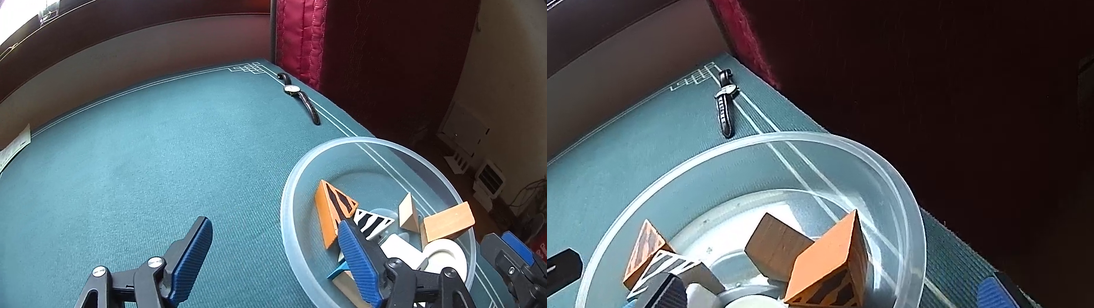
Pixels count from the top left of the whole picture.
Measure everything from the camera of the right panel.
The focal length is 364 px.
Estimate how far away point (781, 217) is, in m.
0.252
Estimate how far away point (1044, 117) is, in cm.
76.9
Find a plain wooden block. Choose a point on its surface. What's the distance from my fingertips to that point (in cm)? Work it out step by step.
Where the fingertips would meet: pixel (838, 271), depth ≈ 12.9 cm
Plain wooden block: pixel (776, 246), depth ≈ 20.6 cm
Ahead = object depth - fingertip depth = 20.6 - 12.9 = 7.7 cm
Right of the fingertips ≈ -3.5 cm
Down from the fingertips ≈ 0.7 cm
Distance = √(ahead² + right² + down²) = √(7.7² + (-3.5)² + 0.7²) = 8.5 cm
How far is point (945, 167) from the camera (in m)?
0.646
